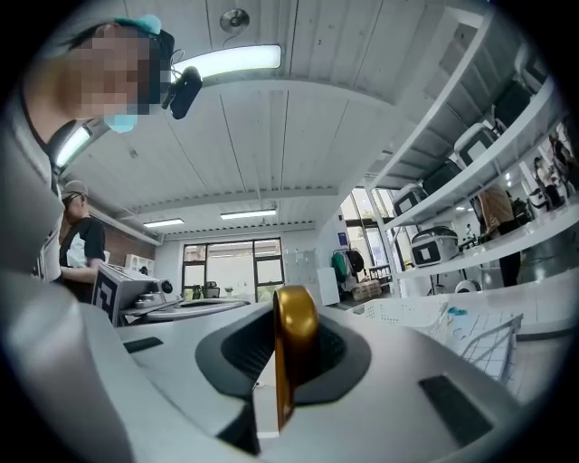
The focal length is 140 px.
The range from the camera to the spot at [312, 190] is 2.65 m.
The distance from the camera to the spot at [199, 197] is 2.41 m.
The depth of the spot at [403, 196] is 0.88 m.
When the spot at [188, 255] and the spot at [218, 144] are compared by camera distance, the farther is the spot at [188, 255].
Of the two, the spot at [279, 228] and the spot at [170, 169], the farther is the spot at [279, 228].
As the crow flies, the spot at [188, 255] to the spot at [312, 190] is 4.35 m.
